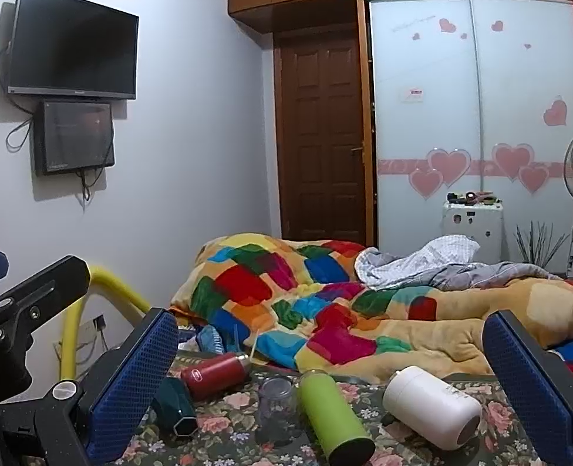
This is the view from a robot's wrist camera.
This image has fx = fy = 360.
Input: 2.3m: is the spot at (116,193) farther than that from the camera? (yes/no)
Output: No.
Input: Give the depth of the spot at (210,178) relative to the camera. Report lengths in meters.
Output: That's 2.45m.
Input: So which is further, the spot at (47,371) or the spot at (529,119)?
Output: That would be the spot at (529,119).
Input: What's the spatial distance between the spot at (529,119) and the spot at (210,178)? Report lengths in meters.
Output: The distance is about 2.18m.
